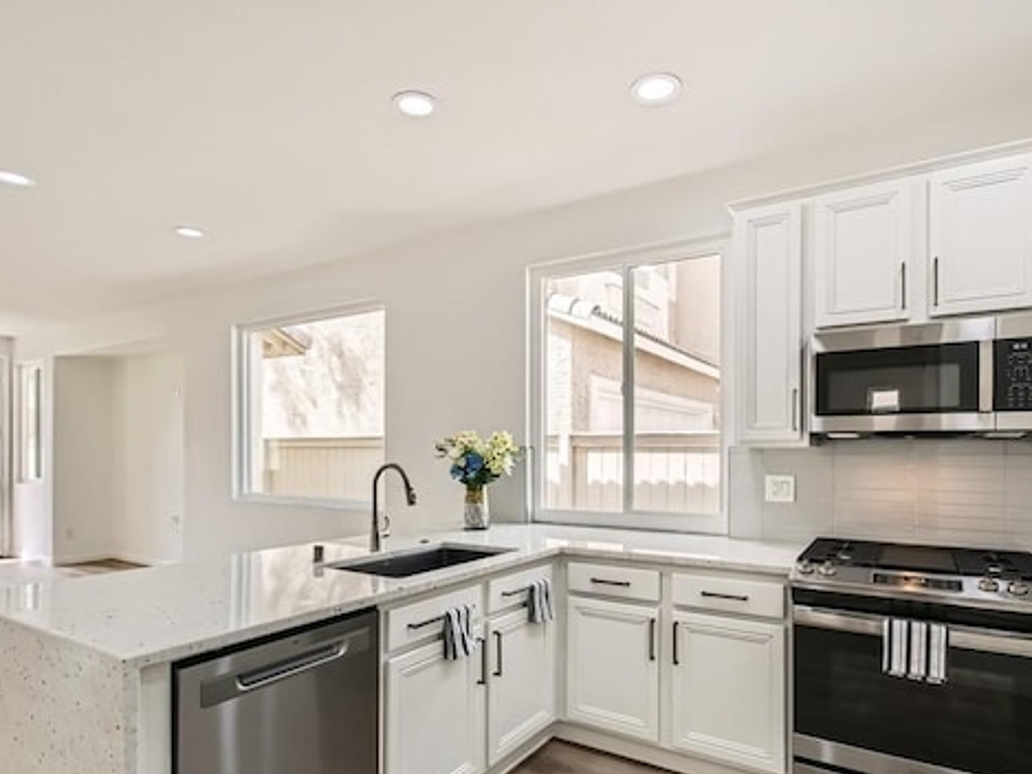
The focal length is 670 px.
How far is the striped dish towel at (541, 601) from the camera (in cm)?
274.8
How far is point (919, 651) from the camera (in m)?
2.148
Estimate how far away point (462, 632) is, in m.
2.264
